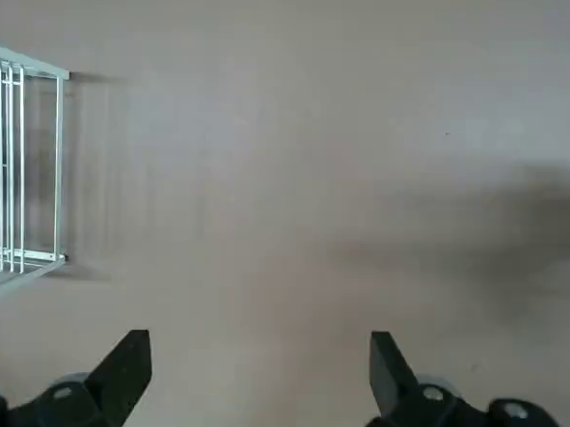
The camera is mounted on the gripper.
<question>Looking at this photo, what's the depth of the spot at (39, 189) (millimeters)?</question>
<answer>Approximately 613 millimeters.</answer>
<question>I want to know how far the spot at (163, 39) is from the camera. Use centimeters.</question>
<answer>The depth is 57.0 centimeters.</answer>
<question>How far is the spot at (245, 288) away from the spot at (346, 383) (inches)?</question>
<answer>The distance is about 9.5 inches.</answer>
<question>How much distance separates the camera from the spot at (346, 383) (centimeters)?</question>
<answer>64.3 centimeters or so.</answer>
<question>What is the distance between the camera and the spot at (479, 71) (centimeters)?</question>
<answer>55.7 centimeters or so.</answer>
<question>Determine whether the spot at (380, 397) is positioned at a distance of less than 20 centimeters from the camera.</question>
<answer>yes</answer>
